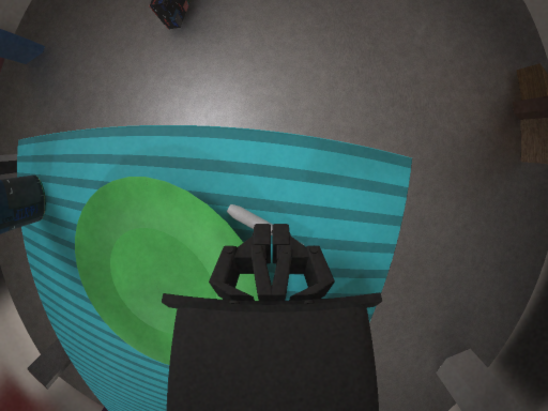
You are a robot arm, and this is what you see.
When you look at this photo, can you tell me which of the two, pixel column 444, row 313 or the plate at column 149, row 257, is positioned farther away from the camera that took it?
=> pixel column 444, row 313
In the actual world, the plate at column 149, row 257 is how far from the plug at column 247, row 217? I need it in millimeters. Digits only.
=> 108
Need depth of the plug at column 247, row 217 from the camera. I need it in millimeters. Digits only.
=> 162
